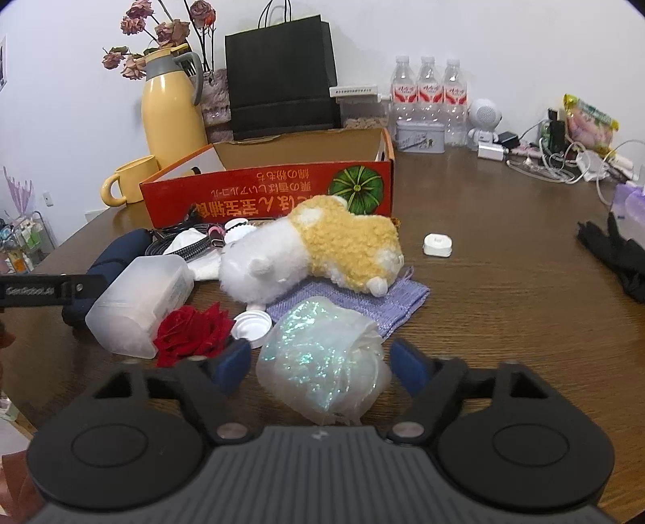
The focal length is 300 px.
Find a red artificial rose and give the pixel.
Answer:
[190, 335]

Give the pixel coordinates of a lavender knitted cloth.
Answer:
(363, 298)

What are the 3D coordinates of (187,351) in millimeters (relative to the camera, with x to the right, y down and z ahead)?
(-81, 50, 166)

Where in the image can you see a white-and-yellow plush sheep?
(315, 250)

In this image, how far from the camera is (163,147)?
552mm

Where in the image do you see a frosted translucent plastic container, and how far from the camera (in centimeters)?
(141, 302), 18.7 centimeters

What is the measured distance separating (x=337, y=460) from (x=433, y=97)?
741 millimetres

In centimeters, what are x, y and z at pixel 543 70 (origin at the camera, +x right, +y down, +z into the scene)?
(58.0, -51.9, 48.9)

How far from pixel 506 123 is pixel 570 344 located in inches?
27.34

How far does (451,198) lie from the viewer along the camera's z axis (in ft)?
1.25

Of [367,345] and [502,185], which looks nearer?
[367,345]

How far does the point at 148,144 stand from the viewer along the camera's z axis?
55.9 cm

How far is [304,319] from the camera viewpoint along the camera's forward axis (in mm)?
135

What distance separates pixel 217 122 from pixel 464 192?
601mm

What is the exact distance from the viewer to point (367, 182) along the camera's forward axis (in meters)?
0.31

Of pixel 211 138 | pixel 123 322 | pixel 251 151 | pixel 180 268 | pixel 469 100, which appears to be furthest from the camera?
pixel 211 138

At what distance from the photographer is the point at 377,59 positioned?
0.60 metres

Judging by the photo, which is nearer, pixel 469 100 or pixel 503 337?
pixel 503 337

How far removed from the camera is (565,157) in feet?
1.77

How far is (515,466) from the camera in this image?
38mm

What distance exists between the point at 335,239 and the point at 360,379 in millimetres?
116
